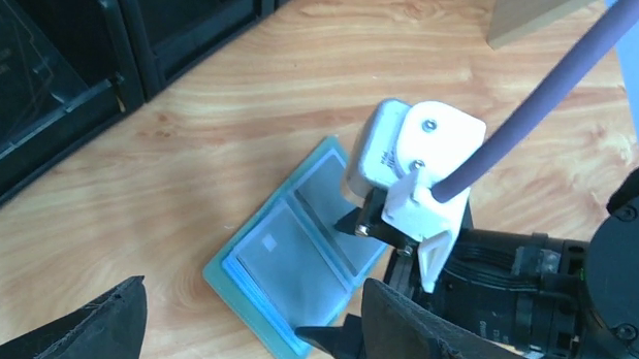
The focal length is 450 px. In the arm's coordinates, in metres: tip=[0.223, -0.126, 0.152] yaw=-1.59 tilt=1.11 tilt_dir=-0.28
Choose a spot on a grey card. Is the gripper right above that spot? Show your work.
Grey card: pixel (286, 265)
Spot straight below the gripper: (145, 293)
Gap right in the picture ≈ 0.098 m
Gap up in the picture ≈ 0.021 m
Picture right, in the arm's axes = (cos(yaw), sin(yaw)) = (cos(-1.59), sin(-1.59)) = (-0.019, -1.000)
Picture up, in the arm's axes = (-sin(yaw), cos(yaw)) = (1.000, -0.019)
Move = gap right × picture right + gap up × picture up = 0.098 × (-0.019, -1.000) + 0.021 × (1.000, -0.019) = (0.019, -0.098) m
Target = tip + move = (0.223, -0.126) + (0.019, -0.098) = (0.242, -0.224) m
Length of the move = √(0.019² + (-0.098)²) = 0.100 m
Lined up (within 0.02 m)? 0.100 ≥ 0.02, so no
